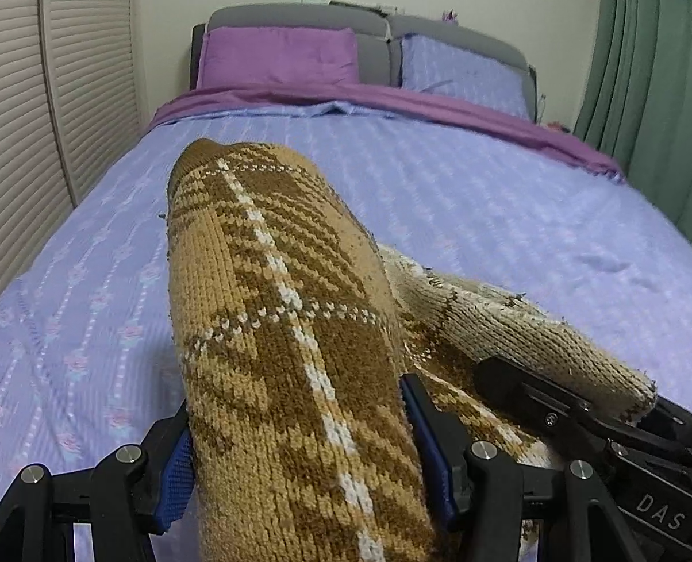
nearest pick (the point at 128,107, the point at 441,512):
The point at 441,512
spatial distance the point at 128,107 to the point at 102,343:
67.1 inches
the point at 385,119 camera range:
32.5 inches
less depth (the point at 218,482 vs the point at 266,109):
The point at 218,482
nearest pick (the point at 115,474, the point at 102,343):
The point at 115,474
